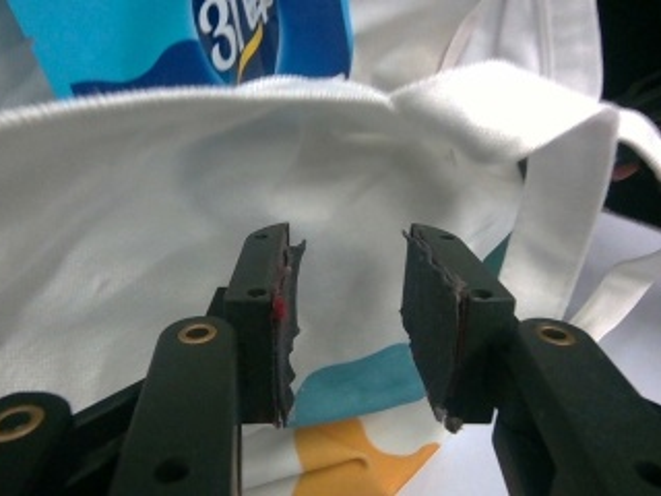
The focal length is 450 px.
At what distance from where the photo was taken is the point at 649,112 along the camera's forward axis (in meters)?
0.258

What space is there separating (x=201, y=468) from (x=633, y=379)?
1.123 feet

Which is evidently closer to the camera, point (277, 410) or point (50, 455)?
point (50, 455)

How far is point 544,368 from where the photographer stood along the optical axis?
0.219 feet

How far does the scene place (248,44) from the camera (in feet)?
0.652

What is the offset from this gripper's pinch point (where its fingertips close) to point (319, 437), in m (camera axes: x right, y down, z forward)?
(-0.009, 0.080, 0.094)

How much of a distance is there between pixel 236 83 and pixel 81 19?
69mm

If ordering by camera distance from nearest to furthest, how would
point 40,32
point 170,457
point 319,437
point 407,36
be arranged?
point 170,457 → point 40,32 → point 319,437 → point 407,36

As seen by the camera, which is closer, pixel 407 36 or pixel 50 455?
pixel 50 455

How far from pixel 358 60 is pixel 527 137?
0.720 ft

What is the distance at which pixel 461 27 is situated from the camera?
0.973 feet

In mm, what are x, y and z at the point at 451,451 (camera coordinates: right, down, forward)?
(70, 118, 262)

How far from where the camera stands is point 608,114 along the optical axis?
12.3cm

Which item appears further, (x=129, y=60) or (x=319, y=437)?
(x=319, y=437)

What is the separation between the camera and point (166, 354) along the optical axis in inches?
2.63

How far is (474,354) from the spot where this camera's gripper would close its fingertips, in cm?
4.1

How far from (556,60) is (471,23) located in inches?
2.36

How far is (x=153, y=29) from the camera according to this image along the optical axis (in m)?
0.149

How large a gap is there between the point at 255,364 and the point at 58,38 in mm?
115

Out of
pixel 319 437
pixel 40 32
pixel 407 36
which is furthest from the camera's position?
pixel 407 36

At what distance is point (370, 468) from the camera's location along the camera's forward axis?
0.698 feet

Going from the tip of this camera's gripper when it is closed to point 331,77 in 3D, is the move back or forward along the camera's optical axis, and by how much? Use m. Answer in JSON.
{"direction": "forward", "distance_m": 0.140}

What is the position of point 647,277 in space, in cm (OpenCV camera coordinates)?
(18.3, 1.7, 26.8)

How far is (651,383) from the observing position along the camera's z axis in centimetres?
30.5

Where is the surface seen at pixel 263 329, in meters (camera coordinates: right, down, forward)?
(-0.012, 0.014, 0.078)

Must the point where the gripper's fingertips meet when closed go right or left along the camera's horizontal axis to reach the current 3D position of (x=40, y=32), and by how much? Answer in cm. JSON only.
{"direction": "left", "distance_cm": 8.6}
